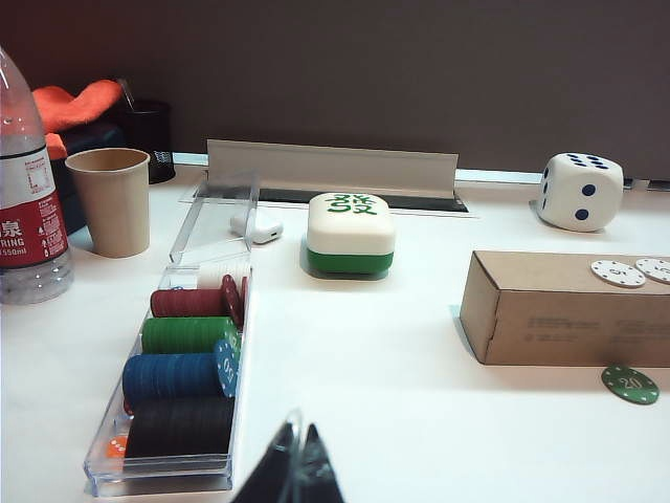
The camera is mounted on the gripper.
Should the jaws be shifted right to match up with the box at (x=534, y=308)? Yep
Distance the end effector must still advance to draw even with the green chip at (x=624, y=381)? Roughly is fine. Spell it out. Twenty centimetres
What lateral correction lines the TCP up with the green chip at (x=624, y=381)? Roughly is fine. Spell it out. Twenty-two centimetres right
After a 40 centimetres push forward along its pointing axis, is the end effector still shy of the box at (x=534, y=308)? Nope
